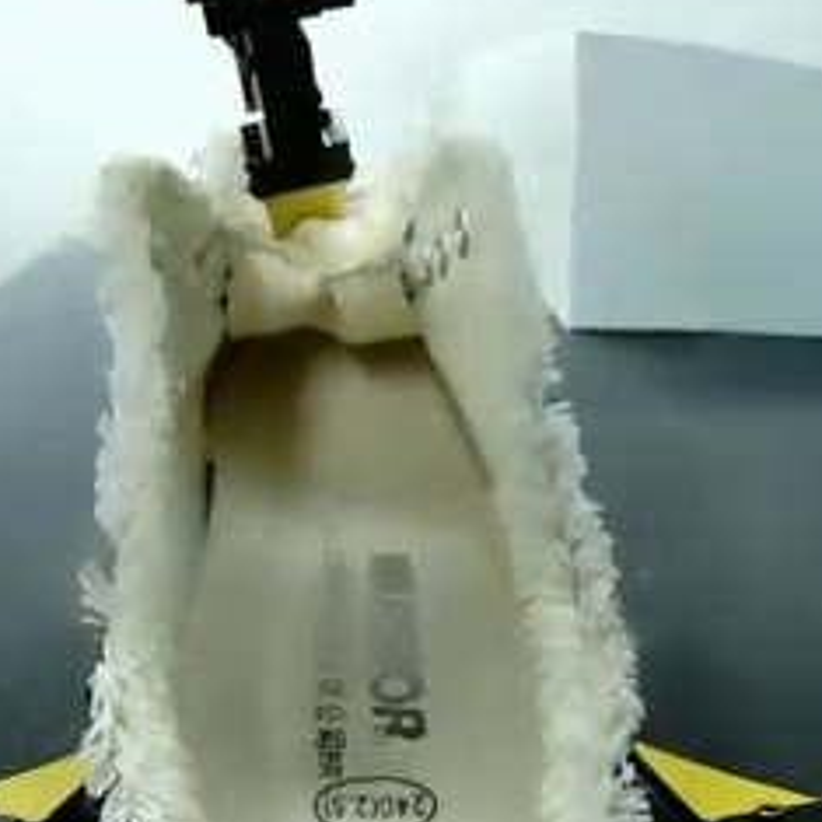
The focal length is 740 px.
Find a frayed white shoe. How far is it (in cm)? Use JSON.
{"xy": [362, 729], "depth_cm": 11.1}
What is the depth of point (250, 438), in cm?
15.9
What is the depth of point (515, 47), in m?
0.378
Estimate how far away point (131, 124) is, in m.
1.250
